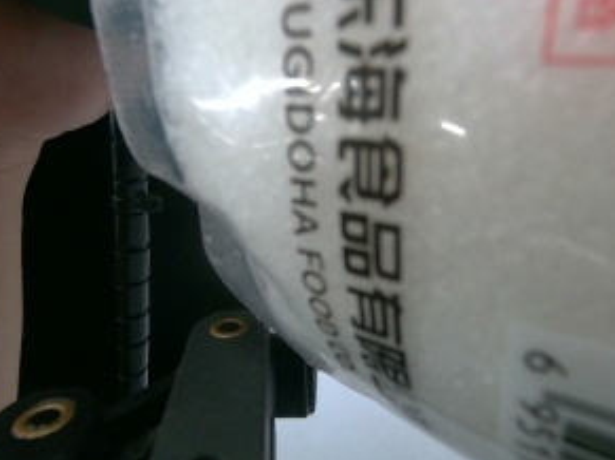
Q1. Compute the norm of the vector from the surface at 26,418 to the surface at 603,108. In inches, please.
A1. 3.6

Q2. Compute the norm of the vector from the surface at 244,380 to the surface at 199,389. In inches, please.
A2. 0.3

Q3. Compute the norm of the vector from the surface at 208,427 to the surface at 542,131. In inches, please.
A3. 2.5

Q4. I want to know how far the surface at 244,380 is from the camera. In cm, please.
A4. 8.3

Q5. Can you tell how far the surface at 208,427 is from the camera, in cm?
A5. 7.3

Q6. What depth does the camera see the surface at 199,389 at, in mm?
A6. 81

